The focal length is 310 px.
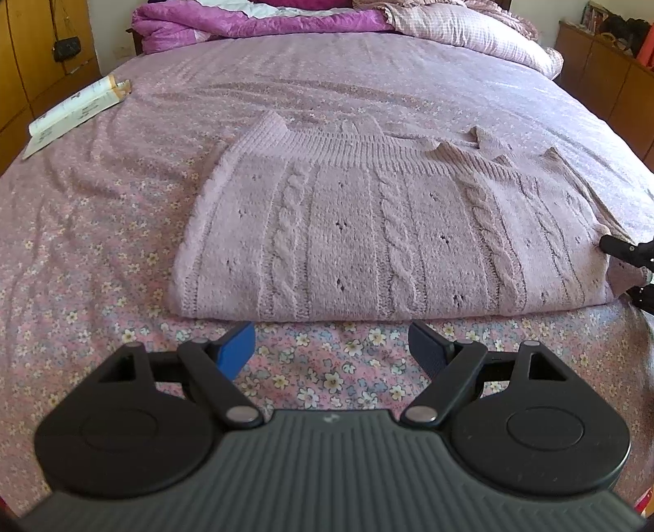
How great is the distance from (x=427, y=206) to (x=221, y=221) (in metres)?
0.16

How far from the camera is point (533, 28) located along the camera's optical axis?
776mm

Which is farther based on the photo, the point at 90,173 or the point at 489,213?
the point at 90,173

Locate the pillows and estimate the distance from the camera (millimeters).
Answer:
(471, 30), 794 millimeters

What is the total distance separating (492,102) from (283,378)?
620 millimetres

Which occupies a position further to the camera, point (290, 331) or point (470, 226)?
point (470, 226)

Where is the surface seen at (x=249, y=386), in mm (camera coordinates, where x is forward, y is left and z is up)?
(169, 46, -72)

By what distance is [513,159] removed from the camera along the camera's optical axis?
12.68 inches

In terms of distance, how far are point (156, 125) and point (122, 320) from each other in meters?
0.33

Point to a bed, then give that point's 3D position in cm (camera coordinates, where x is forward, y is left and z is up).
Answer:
(368, 88), at (42.0, -6.5, 27.8)

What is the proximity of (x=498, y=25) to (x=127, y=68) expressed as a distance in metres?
1.40

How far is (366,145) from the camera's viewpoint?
310 millimetres

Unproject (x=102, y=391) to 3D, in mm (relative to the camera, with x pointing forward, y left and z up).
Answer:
(58, 58, -33)

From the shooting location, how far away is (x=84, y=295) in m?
0.19

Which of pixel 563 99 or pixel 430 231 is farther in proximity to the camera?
pixel 563 99

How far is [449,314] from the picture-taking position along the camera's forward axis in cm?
19.2

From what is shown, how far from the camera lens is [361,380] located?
17.3 cm

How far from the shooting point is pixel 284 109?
39.2 cm

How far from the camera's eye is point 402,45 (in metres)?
0.73
